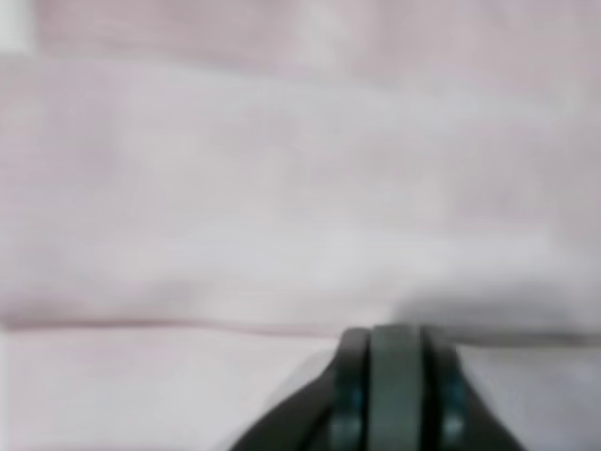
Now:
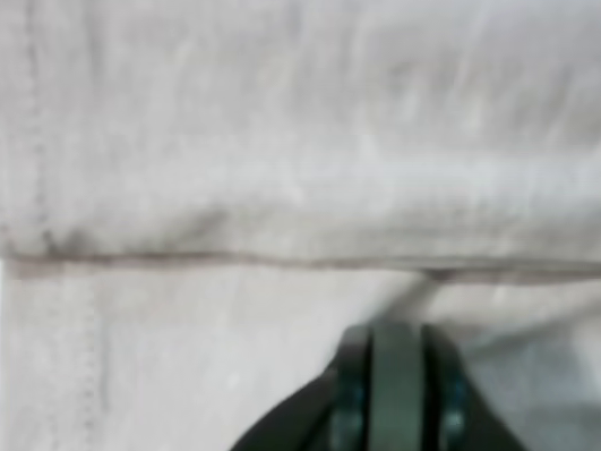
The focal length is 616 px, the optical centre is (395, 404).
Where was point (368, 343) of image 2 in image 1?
on the gripper
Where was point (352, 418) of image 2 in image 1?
on the gripper
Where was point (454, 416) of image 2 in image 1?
on the gripper
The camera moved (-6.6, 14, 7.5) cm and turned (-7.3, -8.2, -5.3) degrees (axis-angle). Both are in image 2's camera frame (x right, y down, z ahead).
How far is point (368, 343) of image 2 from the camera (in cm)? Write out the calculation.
In image 1: it moves with the camera, so can't triangulate
Depth by eye ≈ 10.7 cm
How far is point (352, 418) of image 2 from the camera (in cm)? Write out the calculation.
In image 1: it moves with the camera, so can't triangulate
Depth by eye ≈ 9.5 cm
